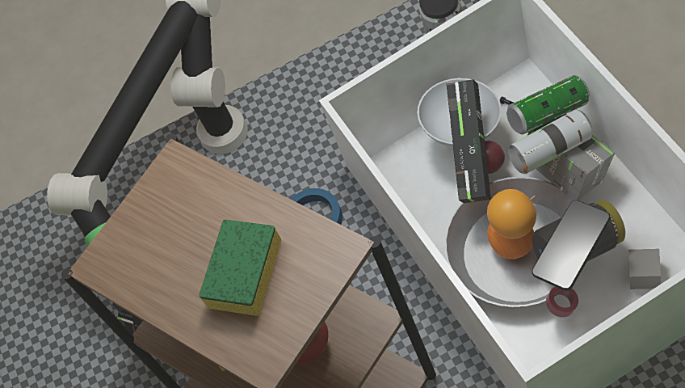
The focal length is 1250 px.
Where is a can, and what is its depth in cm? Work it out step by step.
Pixel: (548, 104)
Edge pixels: (509, 123), (586, 86)
Size in the image = √((586 - 509)² + (123 - 86)²) = 85 px
Real size ≈ 14.1 cm
Depth = focal length × real size / size in the image = 1250 × 14.1 / 85 = 207.4 cm
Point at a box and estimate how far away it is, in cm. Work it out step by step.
Pixel: (468, 141)
Edge pixels: (461, 82), (475, 201)
Size in the image = √((475 - 461)² + (201 - 82)²) = 120 px
Real size ≈ 19.9 cm
Depth = focal length × real size / size in the image = 1250 × 19.9 / 120 = 207.3 cm
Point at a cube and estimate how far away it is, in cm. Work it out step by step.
Pixel: (645, 268)
Edge pixels: (644, 249), (645, 287)
Size in the image = √((645 - 644)² + (287 - 249)²) = 38 px
Real size ≈ 6.2 cm
Depth = focal length × real size / size in the image = 1250 × 6.2 / 38 = 203.9 cm
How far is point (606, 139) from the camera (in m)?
2.141
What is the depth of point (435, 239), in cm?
213.9
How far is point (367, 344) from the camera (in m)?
1.804
